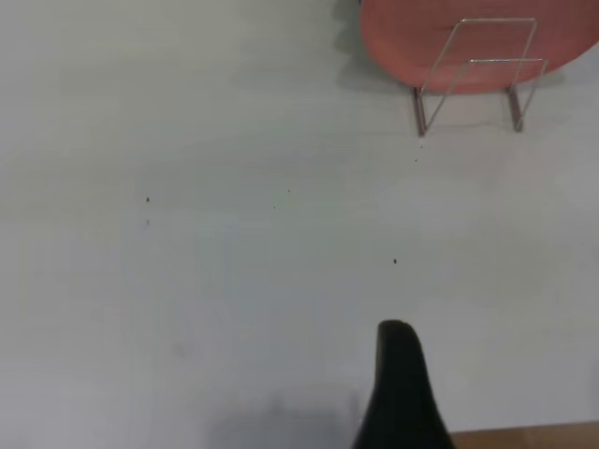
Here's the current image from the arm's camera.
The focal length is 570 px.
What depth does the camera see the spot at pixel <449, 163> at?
about 50.0 centimetres
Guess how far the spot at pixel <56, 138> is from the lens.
about 51.5 centimetres
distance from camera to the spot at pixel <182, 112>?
about 52.0 centimetres
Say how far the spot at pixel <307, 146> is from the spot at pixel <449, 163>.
about 12.5 centimetres
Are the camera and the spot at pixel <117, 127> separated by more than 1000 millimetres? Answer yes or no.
no
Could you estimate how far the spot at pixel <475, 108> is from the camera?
about 51.4 centimetres
